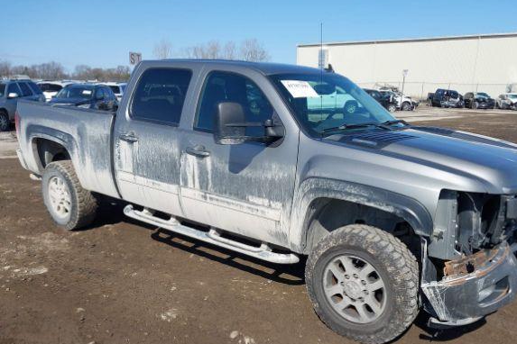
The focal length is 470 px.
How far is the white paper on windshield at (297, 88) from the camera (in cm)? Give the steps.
Edge pixels: (280, 81), (319, 96)
Real size ≈ 34.3 cm
Size in pixels = sqrt((319 - 280)^2 + (96 - 81)^2) = 42 px
Distance = focal length * real size / size in pixels = 470 * 34.3 / 42 = 383.8 cm
